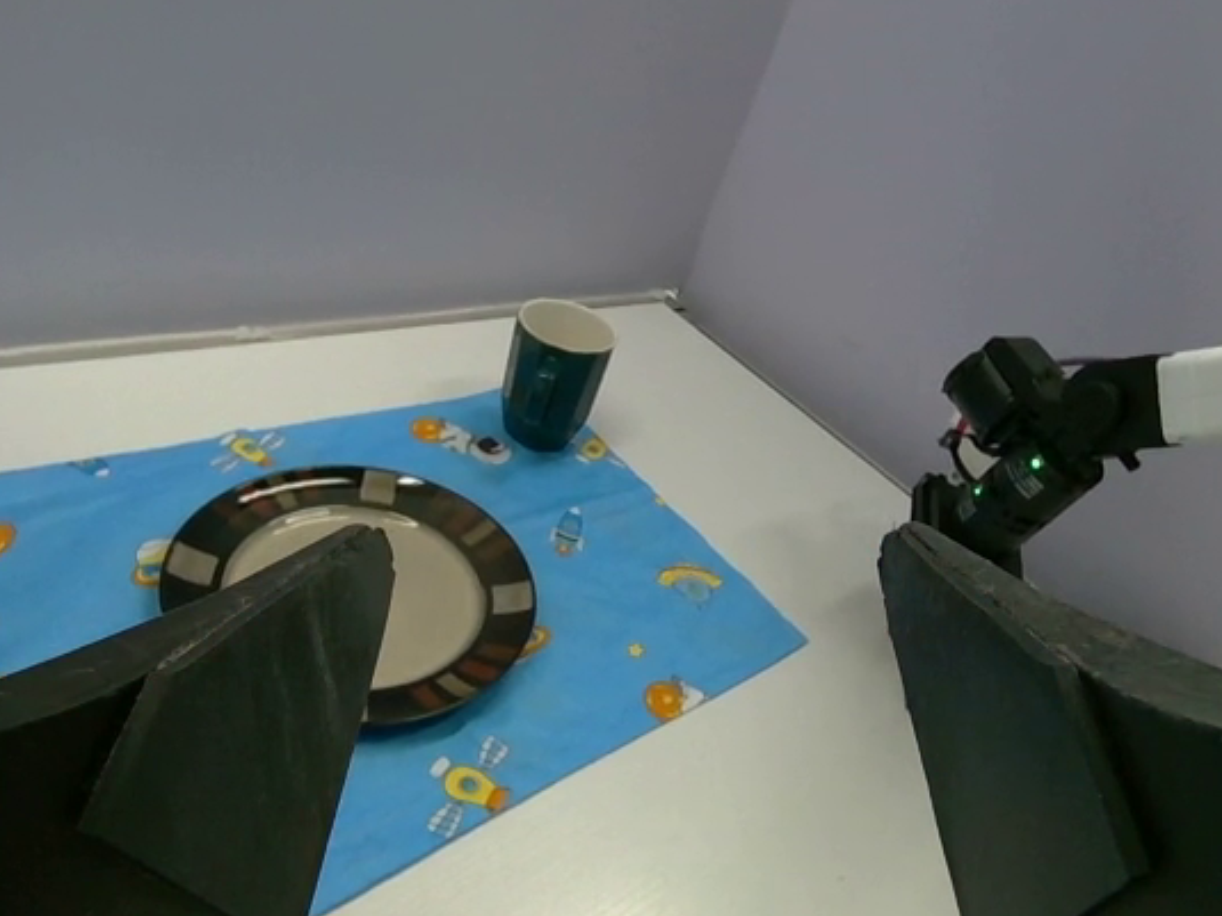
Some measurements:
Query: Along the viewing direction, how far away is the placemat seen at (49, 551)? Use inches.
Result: Roughly 20.6 in.
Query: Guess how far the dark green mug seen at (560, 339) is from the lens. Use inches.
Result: Around 29.7 in.
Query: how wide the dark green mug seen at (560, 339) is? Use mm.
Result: Somewhere near 74 mm.
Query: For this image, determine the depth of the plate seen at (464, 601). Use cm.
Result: Close to 59.1 cm.
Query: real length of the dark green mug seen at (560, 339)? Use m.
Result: 0.126 m.
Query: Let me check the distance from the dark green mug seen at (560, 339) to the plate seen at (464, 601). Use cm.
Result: I'd say 25.6 cm.
